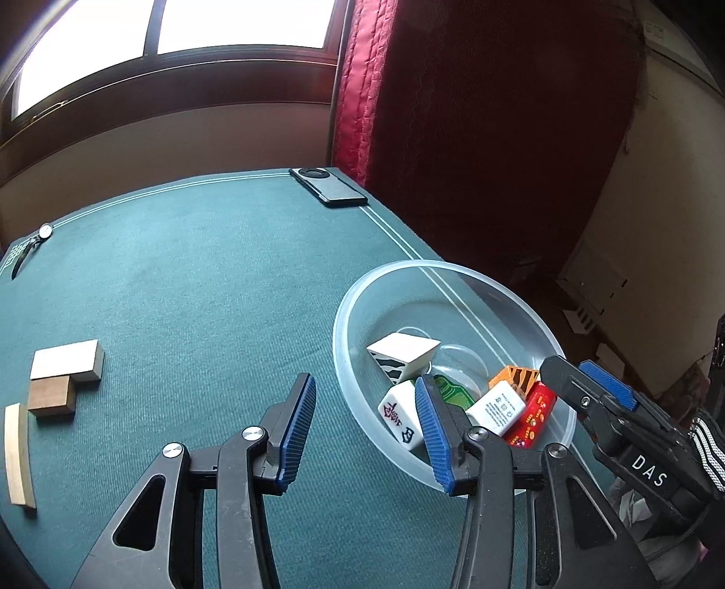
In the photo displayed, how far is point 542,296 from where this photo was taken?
159.4cm

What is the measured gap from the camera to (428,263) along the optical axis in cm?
27.8

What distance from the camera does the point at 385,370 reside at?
208 millimetres

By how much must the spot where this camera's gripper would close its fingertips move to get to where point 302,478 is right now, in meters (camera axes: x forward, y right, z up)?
(0.015, -0.037, -0.070)

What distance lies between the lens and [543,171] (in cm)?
71.2

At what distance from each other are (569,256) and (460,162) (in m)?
1.550

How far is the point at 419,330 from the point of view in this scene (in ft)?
0.834

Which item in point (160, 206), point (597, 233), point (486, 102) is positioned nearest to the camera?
point (160, 206)

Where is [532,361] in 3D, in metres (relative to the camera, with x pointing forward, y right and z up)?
(0.251, 0.179, -0.057)

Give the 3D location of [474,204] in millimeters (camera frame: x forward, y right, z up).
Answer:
(650, 289, 268)

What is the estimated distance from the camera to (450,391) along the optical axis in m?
0.189

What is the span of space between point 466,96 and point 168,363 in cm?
63.6

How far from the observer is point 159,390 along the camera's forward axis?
0.156m

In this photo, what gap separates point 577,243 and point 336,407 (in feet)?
6.499

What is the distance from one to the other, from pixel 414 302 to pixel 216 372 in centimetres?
19.5

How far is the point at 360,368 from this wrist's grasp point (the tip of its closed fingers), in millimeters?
83

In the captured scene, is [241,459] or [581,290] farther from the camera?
[581,290]

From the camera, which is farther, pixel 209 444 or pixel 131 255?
pixel 131 255

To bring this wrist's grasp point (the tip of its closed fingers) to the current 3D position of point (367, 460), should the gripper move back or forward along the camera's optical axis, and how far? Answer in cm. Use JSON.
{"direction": "forward", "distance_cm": 3.2}

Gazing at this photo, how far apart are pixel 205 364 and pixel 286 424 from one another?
0.137 metres

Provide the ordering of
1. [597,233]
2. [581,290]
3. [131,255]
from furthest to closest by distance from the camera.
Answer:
1. [581,290]
2. [597,233]
3. [131,255]

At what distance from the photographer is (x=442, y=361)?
23.1 cm

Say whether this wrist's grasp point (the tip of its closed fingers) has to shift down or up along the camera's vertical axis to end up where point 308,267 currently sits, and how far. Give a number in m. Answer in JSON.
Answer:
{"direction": "up", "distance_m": 0.076}

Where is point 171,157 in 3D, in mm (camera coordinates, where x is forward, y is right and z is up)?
(456, -438, 340)

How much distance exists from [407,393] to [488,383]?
0.100m

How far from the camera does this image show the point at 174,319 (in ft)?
0.657

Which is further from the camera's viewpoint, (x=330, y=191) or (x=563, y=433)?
(x=330, y=191)
